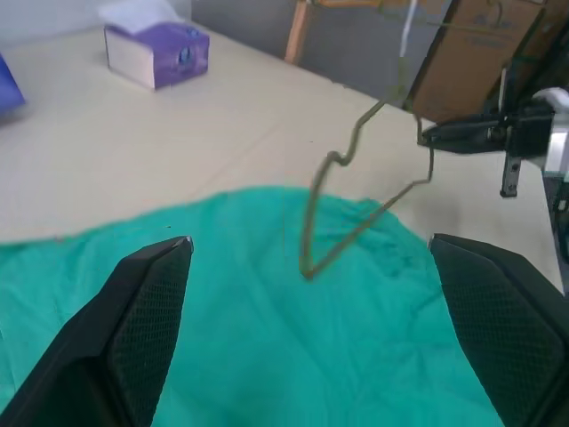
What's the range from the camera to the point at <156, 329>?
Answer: Roughly 7.6cm from the viewpoint.
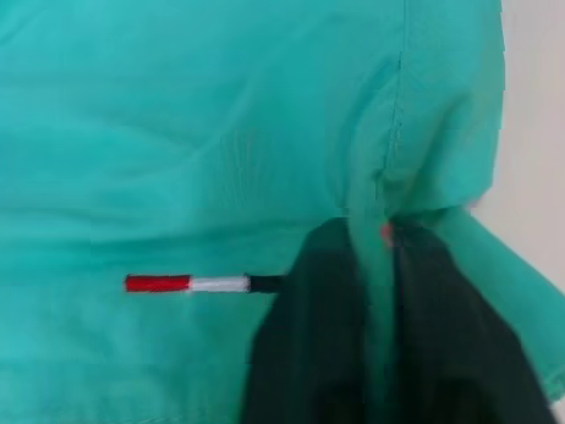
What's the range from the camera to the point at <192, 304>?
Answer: Roughly 9.9cm from the viewpoint.
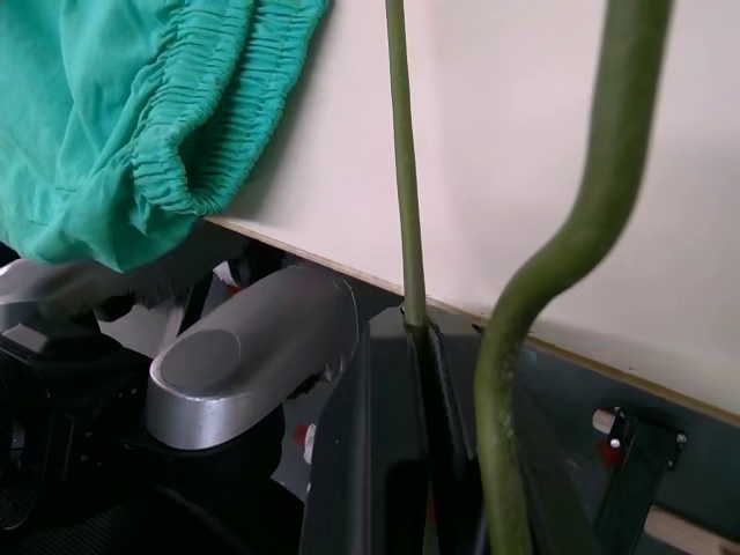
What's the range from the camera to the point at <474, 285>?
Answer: Roughly 11.5cm from the viewpoint.
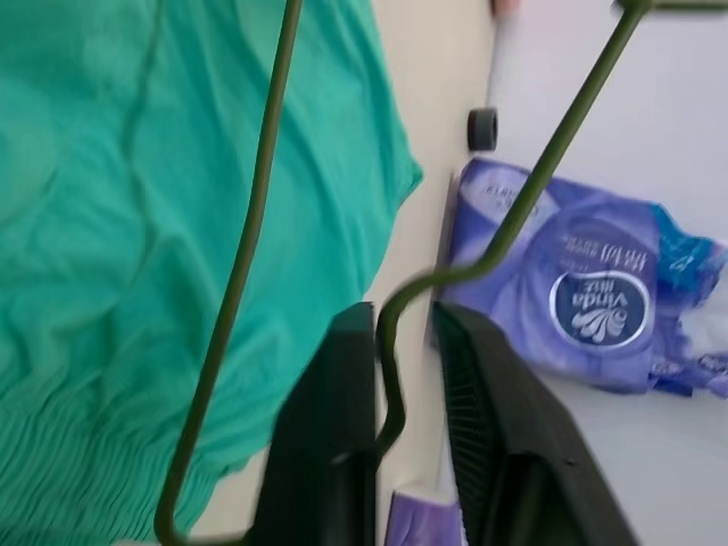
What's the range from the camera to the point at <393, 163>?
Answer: Roughly 34.6cm from the viewpoint.
